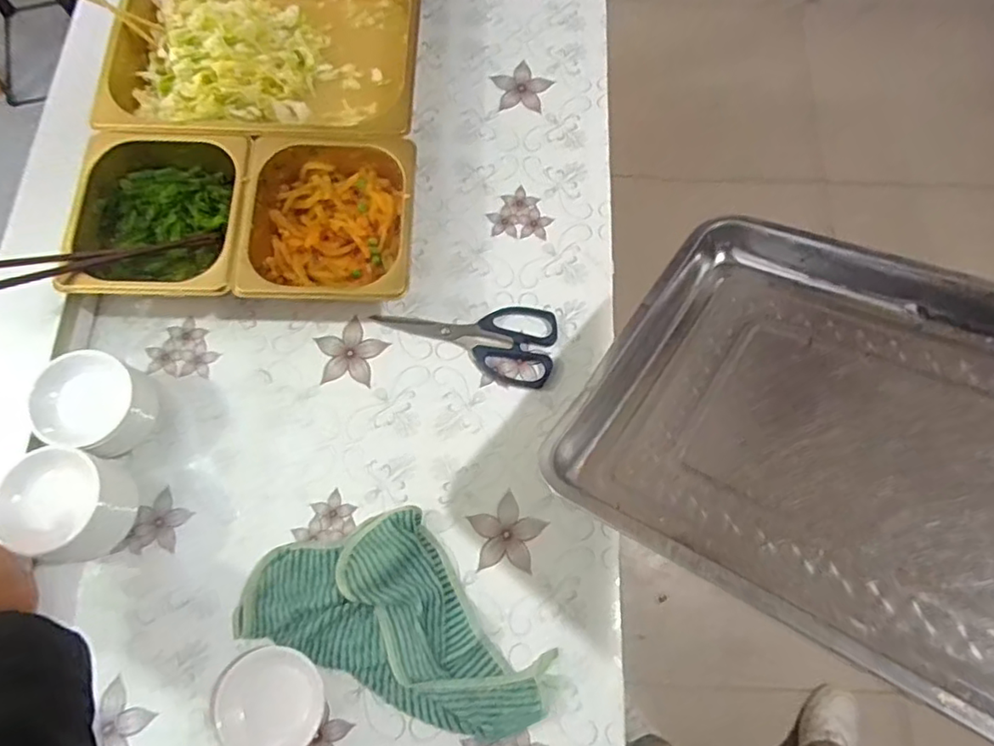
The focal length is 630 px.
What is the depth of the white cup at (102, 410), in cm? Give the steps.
Edges: (27, 403), (160, 403)
Real span across the view: about 11.9 cm
Apparent span = 160 - 27 = 133 px
Depth = focal length * real span / apparent span = 630 * 11.9 / 133 = 56.4 cm
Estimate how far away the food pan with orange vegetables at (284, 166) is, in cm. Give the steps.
Edges: (238, 216), (413, 216)
Real span across the view: about 17.5 cm
Apparent span = 413 - 238 = 175 px
Depth = focal length * real span / apparent span = 630 * 17.5 / 175 = 63.0 cm
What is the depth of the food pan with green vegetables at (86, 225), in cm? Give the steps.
Edges: (70, 213), (238, 211)
Real span across the view: about 16.9 cm
Apparent span = sqrt((238 - 70)^2 + (213 - 211)^2) = 168 px
Depth = focal length * real span / apparent span = 630 * 16.9 / 168 = 63.4 cm
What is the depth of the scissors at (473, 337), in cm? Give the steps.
Edges: (369, 318), (552, 347)
Real span across the view: about 18.5 cm
Apparent span = sqrt((552 - 369)^2 + (347 - 318)^2) = 185 px
Depth = focal length * real span / apparent span = 630 * 18.5 / 185 = 63.0 cm
